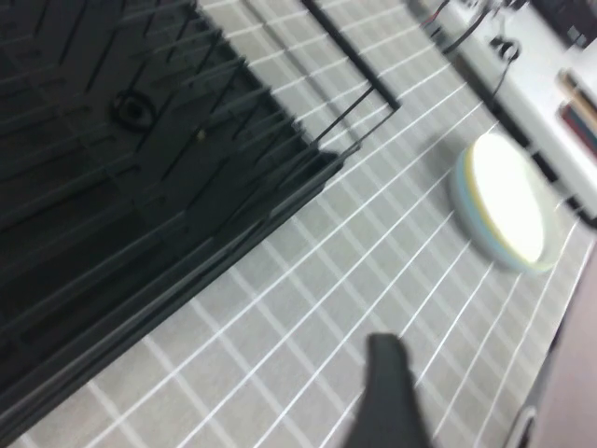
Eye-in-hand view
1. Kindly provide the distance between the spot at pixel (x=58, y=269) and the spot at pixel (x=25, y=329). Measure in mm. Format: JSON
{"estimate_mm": 47}
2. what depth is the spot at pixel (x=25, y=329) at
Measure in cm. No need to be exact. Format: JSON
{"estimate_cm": 34}
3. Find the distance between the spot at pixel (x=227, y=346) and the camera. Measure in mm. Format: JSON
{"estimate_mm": 420}
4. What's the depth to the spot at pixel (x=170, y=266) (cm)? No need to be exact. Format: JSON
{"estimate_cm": 42}
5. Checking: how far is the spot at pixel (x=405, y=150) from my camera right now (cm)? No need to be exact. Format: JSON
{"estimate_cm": 69}
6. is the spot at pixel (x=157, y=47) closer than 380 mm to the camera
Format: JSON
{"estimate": false}
